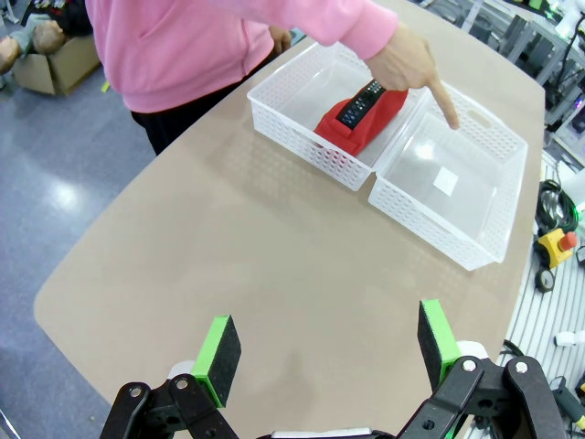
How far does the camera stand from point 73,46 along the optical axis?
1.476 metres

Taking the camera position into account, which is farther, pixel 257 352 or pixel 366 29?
pixel 257 352

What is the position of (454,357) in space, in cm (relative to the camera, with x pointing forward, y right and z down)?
(9.5, 5.3, 4.4)

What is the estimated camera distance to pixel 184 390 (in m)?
0.091

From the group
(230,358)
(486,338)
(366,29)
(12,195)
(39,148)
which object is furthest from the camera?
(39,148)

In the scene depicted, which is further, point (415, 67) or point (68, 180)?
point (68, 180)

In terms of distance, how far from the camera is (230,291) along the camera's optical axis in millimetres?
406

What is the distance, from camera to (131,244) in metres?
0.413

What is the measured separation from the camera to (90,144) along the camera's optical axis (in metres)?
1.533

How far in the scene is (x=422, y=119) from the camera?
1.907 feet

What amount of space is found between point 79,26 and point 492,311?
2.272 m

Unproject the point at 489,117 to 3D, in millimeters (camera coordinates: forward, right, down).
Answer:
(518, 362, -198)

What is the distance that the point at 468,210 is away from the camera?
0.503 meters

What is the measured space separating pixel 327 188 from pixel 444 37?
0.654 m

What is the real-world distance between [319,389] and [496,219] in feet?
1.232

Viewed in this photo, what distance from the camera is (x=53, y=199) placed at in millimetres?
1374

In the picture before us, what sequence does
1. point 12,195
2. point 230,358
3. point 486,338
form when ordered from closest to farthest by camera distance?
1. point 230,358
2. point 486,338
3. point 12,195

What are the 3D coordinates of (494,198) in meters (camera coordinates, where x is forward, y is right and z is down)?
(0.516, 0.359, -0.046)

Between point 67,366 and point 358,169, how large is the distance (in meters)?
1.386

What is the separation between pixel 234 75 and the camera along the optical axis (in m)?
0.644

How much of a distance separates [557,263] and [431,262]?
0.429 meters

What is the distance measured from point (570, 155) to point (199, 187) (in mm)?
2802
